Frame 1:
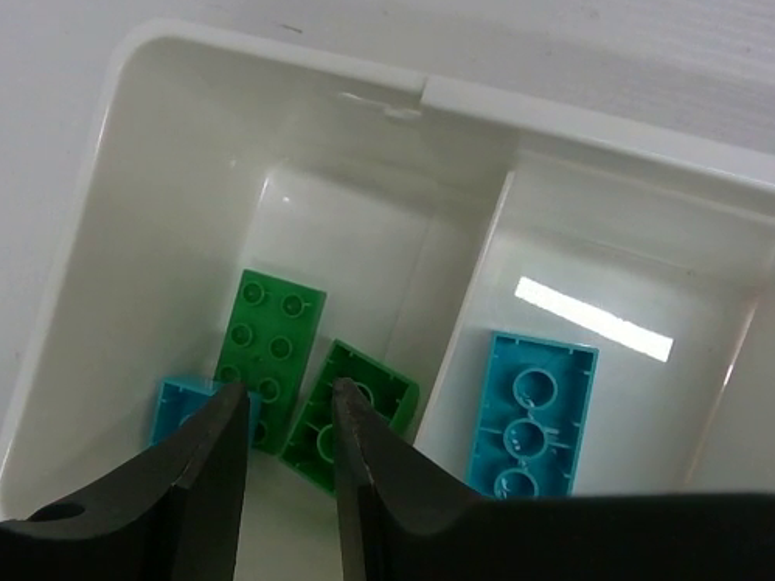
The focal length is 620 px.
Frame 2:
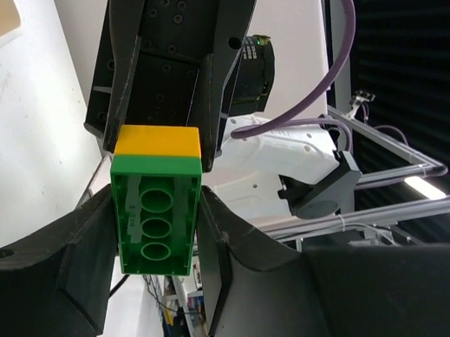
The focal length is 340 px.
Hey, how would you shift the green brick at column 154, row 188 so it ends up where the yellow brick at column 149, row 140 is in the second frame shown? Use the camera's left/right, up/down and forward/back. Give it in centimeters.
left: 0.2 cm, up: 1.8 cm, forward: 0.7 cm

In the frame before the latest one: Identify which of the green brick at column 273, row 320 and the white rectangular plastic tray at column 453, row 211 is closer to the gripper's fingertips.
the green brick

